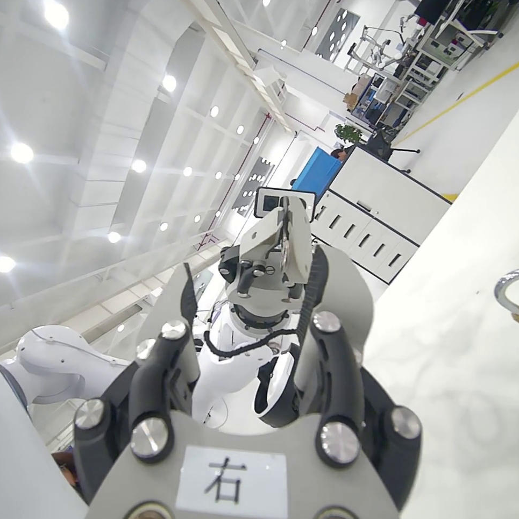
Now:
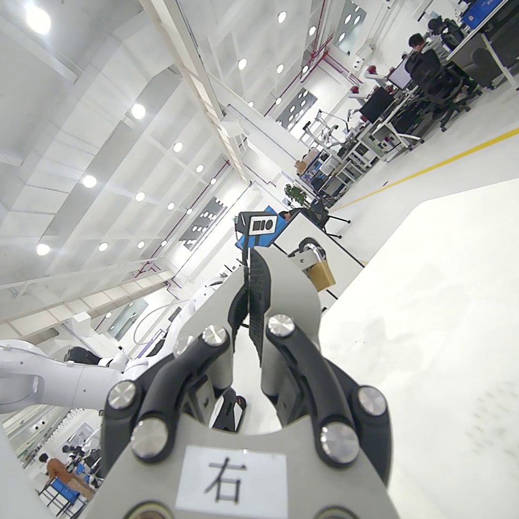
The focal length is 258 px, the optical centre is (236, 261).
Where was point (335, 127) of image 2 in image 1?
[387, 42]
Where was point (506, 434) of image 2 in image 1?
out of view
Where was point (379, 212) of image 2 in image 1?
[458, 130]
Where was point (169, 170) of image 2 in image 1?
[207, 134]
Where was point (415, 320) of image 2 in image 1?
out of view
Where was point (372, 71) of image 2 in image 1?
out of view
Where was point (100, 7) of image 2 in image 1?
out of view
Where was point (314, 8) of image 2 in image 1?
out of view
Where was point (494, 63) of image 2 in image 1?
out of view
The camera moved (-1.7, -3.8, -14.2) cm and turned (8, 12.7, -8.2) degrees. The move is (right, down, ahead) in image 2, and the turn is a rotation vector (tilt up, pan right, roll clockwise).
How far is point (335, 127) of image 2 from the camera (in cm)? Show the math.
Match in image 1: (387, 42)
Lens distortion: too large to triangulate
Estimated depth ~ 617.4 cm
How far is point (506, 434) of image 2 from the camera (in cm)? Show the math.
Match in image 1: out of view, so can't triangulate
Estimated depth ~ 17.2 cm
